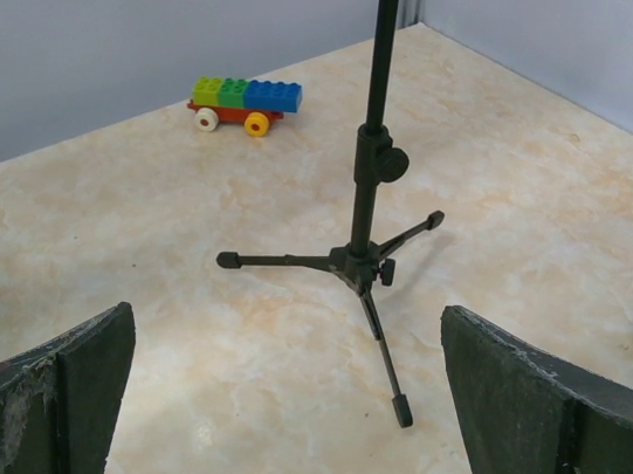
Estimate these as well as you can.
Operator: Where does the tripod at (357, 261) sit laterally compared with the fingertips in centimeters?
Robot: Right: 4.7 centimetres
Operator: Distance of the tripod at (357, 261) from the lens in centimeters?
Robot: 38.7 centimetres
